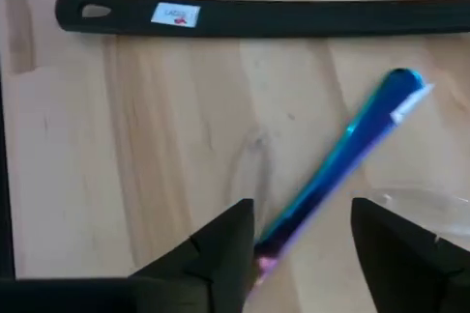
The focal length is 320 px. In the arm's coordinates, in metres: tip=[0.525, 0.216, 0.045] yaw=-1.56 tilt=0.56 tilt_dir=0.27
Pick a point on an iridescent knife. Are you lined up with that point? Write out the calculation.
Iridescent knife: at (403, 89)
Going straight down, the gripper lands at: (317, 216)
Gap right in the picture ~ 0.044 m
Gap up in the picture ~ 0.065 m
Picture right, in the arm's axes = (cos(yaw), sin(yaw)) = (cos(-1.56), sin(-1.56)) = (0.011, -1.000)
Picture up, in the arm's axes = (-sin(yaw), cos(yaw)) = (1.000, 0.011)
Move = gap right * picture right + gap up * picture up = 0.044 * (0.011, -1.000) + 0.065 * (1.000, 0.011) = (0.065, -0.043) m
Target = tip + move = (0.525, 0.216) + (0.065, -0.043) = (0.590, 0.173) m
Length of the move = sqrt(0.065**2 + (-0.043)**2) = 0.078 m
Lined up (within 0.02 m)? 0.078 >= 0.02, so no
